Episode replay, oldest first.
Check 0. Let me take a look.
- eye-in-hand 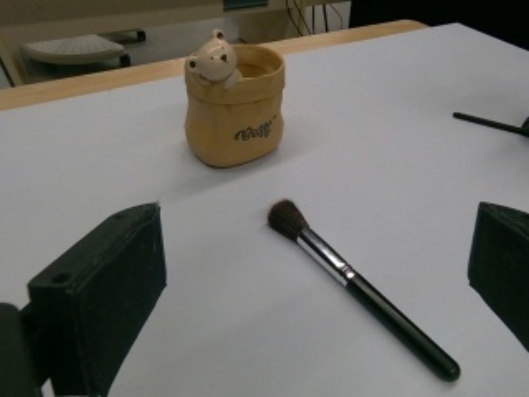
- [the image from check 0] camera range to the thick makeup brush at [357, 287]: 0.213m
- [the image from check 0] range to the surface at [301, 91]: 0.411m
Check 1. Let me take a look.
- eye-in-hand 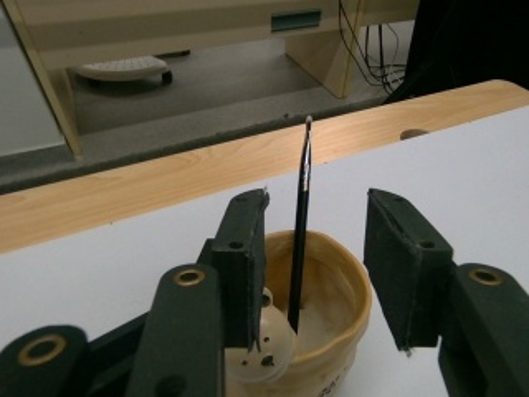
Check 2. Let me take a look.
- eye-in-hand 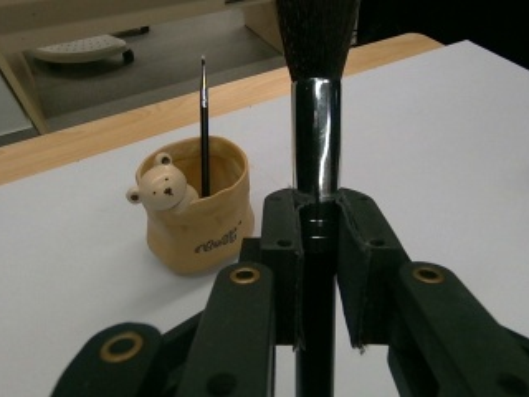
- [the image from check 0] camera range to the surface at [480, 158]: 0.328m
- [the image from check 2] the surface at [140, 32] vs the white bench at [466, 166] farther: the surface at [140, 32]
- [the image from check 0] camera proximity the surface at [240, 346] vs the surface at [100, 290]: the surface at [100, 290]
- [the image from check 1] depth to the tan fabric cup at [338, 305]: 0.191m
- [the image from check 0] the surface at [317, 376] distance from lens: 0.184m
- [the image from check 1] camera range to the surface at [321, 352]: 0.142m
